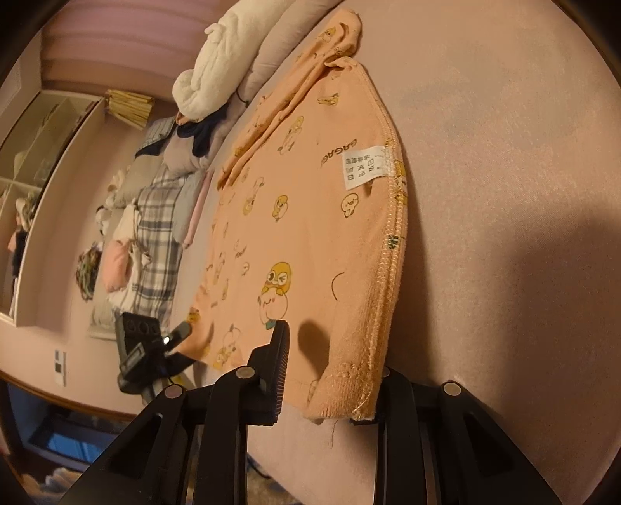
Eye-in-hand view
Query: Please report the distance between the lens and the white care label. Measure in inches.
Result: 4.1
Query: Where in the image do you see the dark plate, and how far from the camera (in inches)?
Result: No dark plate in view
